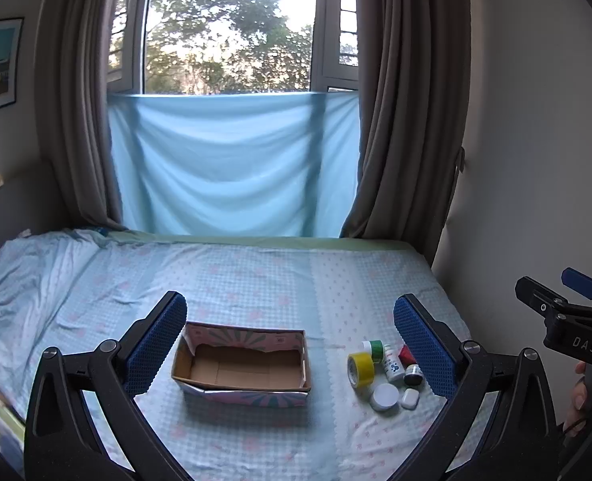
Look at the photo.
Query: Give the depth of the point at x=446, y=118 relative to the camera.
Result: 78.0 centimetres
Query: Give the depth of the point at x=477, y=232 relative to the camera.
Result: 78.7 centimetres
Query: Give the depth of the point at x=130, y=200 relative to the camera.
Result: 113.8 centimetres
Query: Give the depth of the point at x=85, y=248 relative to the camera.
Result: 77.4 centimetres
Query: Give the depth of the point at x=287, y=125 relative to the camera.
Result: 98.3 centimetres
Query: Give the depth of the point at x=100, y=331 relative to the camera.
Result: 55.5 centimetres
